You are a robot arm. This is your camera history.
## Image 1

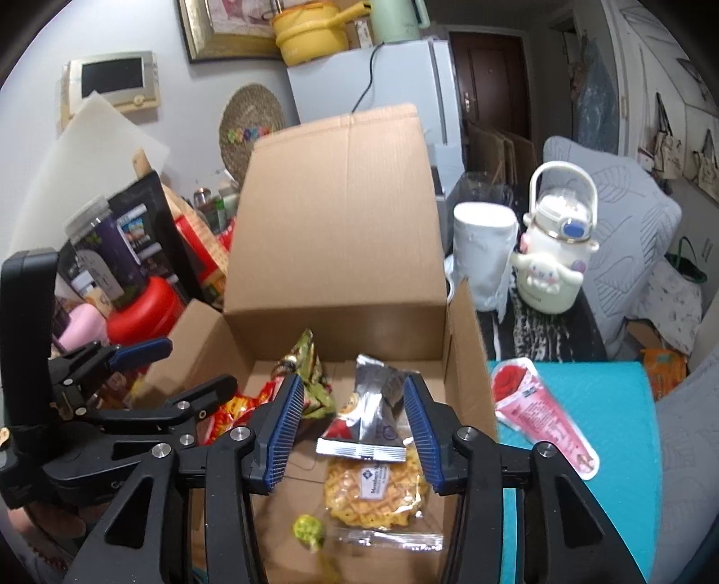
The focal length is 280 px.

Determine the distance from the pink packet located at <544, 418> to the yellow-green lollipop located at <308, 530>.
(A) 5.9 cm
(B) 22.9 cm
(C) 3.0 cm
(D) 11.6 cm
B
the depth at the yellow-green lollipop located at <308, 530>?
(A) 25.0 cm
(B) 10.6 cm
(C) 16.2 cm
C
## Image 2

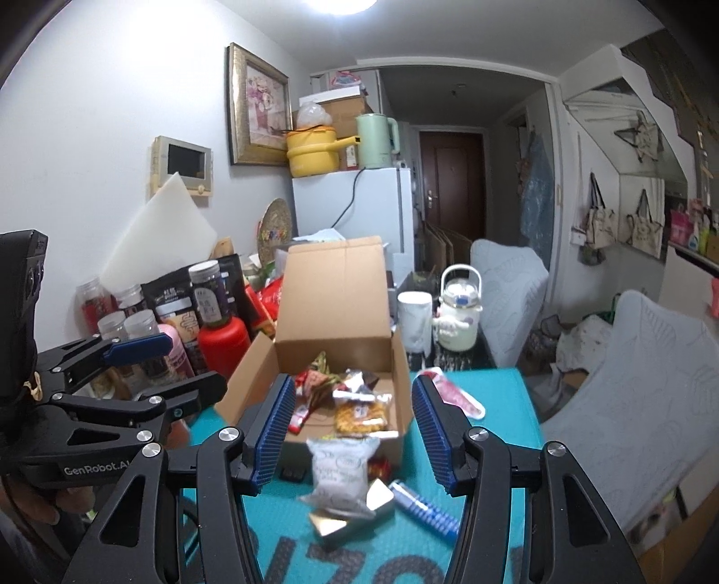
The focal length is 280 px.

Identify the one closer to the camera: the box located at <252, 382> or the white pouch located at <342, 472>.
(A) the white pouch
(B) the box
A
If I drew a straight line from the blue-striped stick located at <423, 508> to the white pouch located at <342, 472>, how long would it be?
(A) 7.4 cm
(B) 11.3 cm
B
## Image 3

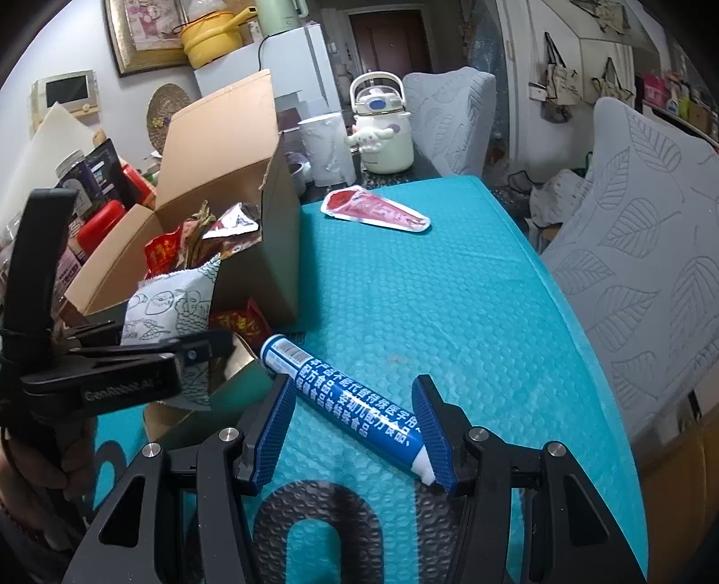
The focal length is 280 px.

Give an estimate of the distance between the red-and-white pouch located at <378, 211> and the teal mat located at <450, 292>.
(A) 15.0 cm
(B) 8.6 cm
A
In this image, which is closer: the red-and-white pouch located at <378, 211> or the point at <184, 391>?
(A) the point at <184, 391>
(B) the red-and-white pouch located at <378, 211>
A
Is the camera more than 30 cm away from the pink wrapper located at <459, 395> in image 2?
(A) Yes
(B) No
A
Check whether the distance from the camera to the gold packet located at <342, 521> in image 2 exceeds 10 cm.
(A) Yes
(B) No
A
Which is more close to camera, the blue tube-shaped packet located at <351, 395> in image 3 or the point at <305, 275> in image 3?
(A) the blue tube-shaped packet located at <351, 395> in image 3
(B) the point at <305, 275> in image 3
A
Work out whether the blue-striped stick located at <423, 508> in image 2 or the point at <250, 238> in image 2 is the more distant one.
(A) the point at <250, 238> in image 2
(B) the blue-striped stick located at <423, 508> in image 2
A
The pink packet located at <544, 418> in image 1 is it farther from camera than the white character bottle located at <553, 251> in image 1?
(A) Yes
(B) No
B
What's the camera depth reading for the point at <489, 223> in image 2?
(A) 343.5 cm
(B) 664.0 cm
A
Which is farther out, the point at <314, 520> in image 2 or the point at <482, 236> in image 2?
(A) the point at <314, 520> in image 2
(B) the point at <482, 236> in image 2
B
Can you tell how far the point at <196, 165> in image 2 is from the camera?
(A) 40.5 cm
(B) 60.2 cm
B
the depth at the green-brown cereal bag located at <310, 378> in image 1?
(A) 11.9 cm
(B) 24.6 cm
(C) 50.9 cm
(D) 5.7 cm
B
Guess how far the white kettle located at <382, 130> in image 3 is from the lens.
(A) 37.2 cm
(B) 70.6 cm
A
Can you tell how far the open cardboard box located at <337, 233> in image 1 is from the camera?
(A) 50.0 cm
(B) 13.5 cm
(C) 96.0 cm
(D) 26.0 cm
D
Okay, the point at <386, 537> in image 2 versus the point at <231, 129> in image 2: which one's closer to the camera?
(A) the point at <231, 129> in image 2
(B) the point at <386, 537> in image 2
B
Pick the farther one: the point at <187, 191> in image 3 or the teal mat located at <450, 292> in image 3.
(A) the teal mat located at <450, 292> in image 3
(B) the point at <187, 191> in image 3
B
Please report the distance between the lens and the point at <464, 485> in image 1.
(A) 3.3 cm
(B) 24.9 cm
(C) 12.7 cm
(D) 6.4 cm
D
